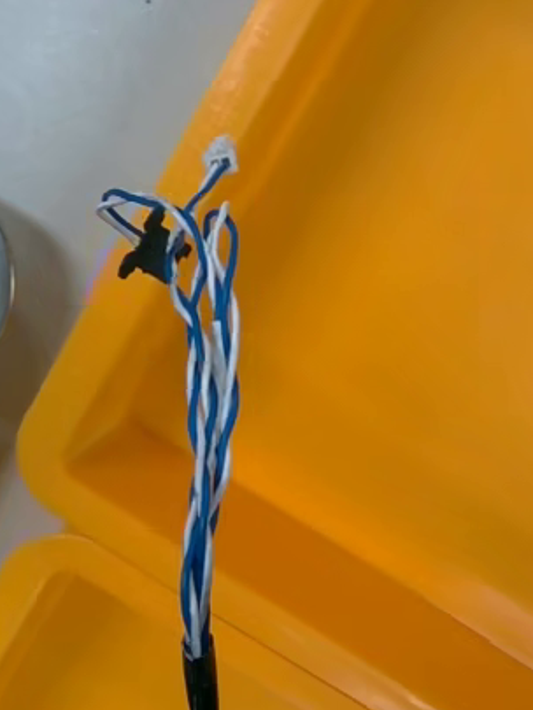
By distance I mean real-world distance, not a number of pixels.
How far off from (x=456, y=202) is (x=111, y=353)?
138mm

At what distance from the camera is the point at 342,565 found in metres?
0.279

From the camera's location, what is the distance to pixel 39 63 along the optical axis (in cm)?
26.6

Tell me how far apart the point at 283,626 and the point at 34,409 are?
11.1 cm

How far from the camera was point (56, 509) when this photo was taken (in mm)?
224

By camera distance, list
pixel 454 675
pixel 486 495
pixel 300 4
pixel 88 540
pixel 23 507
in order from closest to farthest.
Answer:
pixel 300 4, pixel 88 540, pixel 454 675, pixel 486 495, pixel 23 507

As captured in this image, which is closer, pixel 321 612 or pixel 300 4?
pixel 300 4

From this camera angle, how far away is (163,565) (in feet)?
0.742

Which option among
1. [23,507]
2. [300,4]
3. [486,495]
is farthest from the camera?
[23,507]

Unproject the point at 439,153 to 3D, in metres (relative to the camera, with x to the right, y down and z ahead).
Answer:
(0.062, -0.072, 0.261)

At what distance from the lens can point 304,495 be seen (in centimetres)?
28.7

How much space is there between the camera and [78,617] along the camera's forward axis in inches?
12.03

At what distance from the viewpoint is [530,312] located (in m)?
0.268

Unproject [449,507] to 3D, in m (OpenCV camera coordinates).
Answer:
(0.074, 0.062, 0.283)

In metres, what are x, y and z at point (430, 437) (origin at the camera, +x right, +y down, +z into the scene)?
(0.065, 0.033, 0.279)

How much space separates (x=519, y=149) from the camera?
0.850 feet

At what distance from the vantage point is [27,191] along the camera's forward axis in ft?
0.903

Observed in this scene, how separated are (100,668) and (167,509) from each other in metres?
0.122

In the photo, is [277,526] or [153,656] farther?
[153,656]

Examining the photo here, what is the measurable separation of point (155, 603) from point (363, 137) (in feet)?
0.597

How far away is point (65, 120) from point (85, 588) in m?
0.199

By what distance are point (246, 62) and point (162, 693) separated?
26.7 cm
